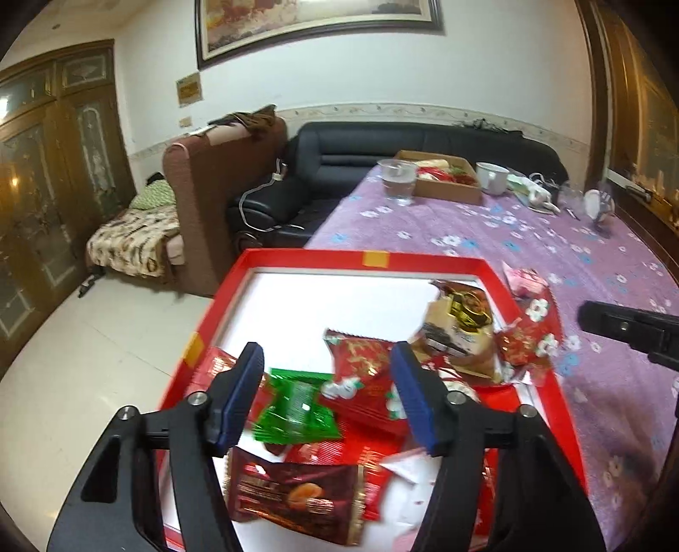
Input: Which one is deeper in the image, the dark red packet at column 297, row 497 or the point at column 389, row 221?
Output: I'd go with the point at column 389, row 221.
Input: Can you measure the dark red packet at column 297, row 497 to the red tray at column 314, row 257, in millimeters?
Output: ~214mm
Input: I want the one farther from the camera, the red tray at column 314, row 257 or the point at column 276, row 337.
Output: The red tray at column 314, row 257 is the farther one.
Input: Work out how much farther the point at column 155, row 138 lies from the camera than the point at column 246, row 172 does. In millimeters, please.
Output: The point at column 155, row 138 is 704mm farther back.
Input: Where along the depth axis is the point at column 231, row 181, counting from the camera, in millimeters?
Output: 1222mm.
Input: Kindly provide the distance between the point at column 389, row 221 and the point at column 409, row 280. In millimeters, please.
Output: Best guess: 153mm.
